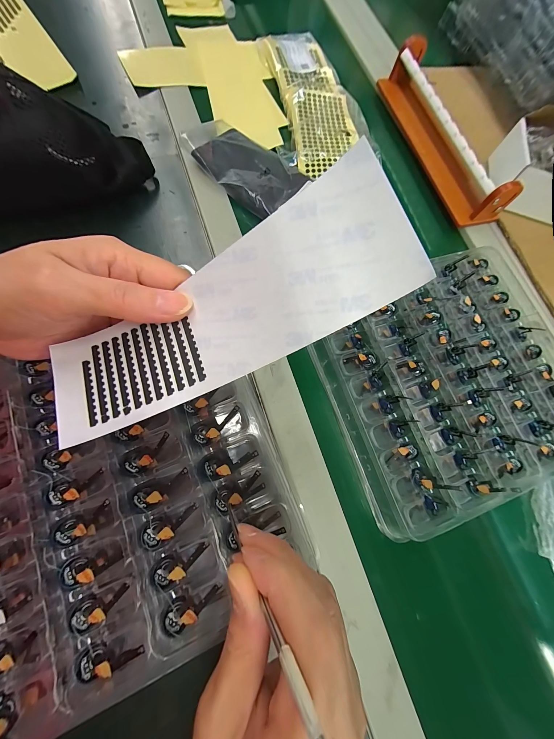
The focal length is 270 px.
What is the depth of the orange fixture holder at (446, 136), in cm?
38.3
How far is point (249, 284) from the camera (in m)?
0.120
